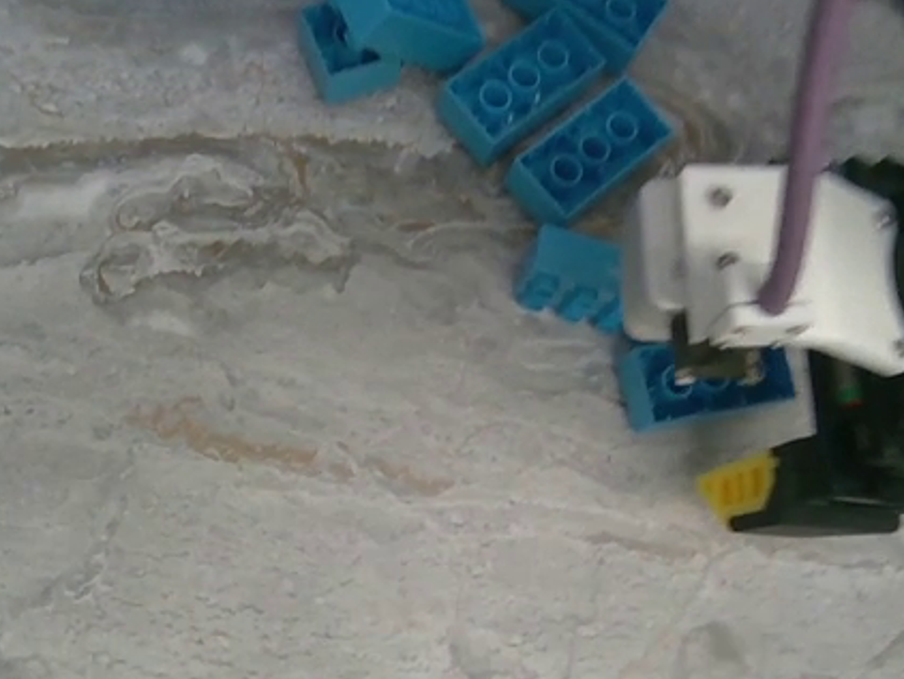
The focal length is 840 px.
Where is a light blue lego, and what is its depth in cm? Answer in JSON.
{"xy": [618, 131], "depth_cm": 34.9}
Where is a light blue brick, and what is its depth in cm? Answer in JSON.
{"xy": [408, 13], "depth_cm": 31.3}
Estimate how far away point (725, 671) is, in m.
0.335
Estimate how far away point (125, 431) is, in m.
0.316
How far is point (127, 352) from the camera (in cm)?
32.1
